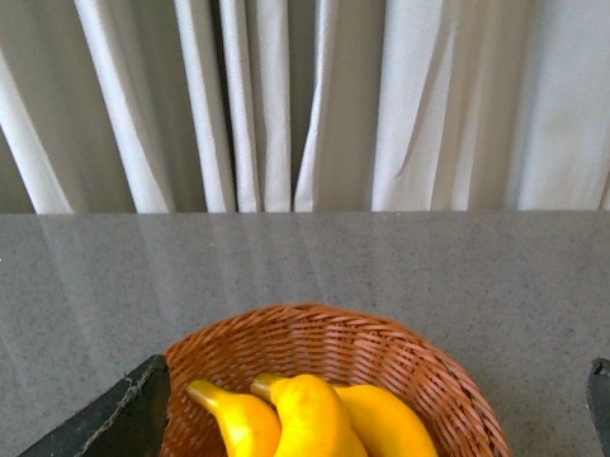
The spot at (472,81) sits 53.0cm from the camera.
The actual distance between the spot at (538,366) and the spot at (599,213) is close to 29.9cm.
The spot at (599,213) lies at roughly 59.6cm from the camera.
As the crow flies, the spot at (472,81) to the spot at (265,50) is 21.7cm.
